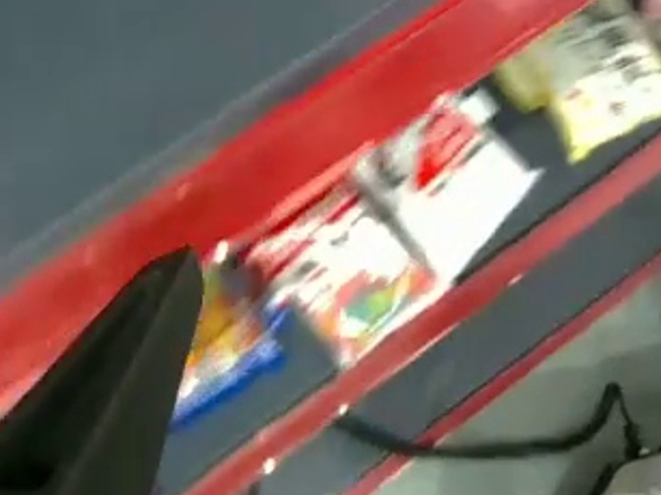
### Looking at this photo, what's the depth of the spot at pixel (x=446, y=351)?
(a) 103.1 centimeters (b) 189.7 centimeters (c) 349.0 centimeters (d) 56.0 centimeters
a

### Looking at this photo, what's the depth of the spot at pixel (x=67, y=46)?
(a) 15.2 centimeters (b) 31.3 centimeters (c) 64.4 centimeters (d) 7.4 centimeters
b

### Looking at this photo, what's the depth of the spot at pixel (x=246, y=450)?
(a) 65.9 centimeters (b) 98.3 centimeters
a

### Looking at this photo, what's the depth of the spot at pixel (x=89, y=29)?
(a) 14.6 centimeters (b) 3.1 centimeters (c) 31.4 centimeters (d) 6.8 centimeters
c

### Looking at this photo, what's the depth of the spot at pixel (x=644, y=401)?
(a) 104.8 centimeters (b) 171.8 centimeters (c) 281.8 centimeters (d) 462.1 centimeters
a

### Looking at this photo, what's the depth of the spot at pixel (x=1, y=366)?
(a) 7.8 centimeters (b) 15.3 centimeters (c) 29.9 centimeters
c

